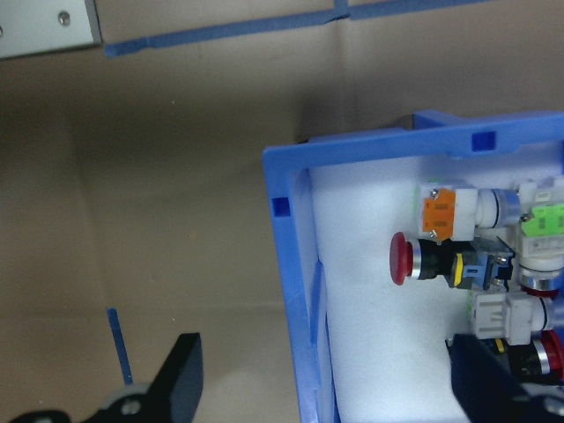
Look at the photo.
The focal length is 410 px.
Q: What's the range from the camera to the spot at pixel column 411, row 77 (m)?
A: about 0.304 meters
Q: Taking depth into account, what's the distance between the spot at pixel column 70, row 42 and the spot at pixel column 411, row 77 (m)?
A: about 0.266 meters
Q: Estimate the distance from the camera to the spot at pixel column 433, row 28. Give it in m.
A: about 0.293 meters
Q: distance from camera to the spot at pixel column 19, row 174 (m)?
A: about 0.362 meters
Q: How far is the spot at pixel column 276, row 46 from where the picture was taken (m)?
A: about 0.309 meters
